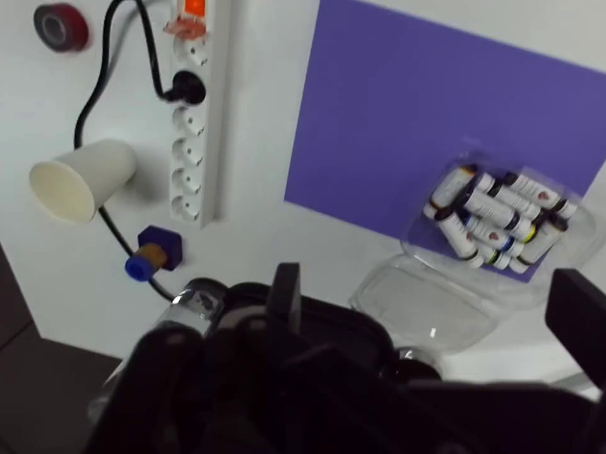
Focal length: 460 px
how far away is the desk at <243, 246> from the camera in this shot
In cm, please. Leave out the unit.
Answer:
67.7
Can you measure the desk at <243, 246> to the bottles at <489, 207>, in cm? Leave out the unit.
Answer:
35.0
How far from the camera would you say the bottles at <489, 207> is, in cm? Leave out the unit.
Answer:
47.6
For this image, determine the depth of pixel <166, 50>. In cm, please. Leave out the unit.
Answer:
54.6
With the container at <587, 236> as zero, what's the depth of pixel <60, 136>, in cm? Leave out the unit.
Answer:
16.6
What depth would a depth sensor at the camera report for the blue mat at <413, 107>, in cm? Leave out the unit.
Answer:
49.0
Is the separation between pixel <103, 48> and the camera under 20 cm? Yes or no?
Answer:
no
